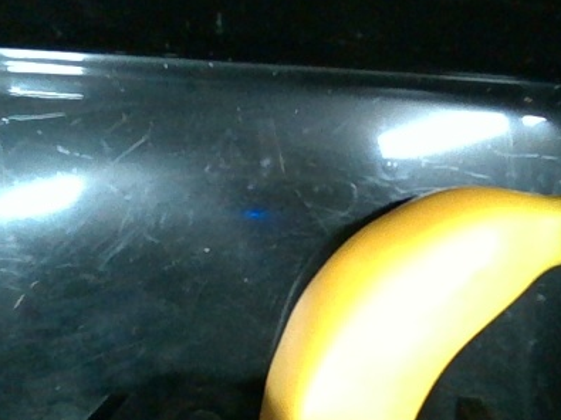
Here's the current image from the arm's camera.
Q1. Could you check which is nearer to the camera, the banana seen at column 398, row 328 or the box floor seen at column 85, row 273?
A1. banana

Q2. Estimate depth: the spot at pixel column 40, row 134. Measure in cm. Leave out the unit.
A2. 16.0

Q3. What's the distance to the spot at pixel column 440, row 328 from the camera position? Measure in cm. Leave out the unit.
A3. 12.6

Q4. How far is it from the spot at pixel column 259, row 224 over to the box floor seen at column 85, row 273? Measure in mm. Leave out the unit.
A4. 51

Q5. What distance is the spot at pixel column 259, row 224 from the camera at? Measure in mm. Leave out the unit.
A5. 161

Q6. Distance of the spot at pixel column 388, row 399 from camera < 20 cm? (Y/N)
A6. Y.

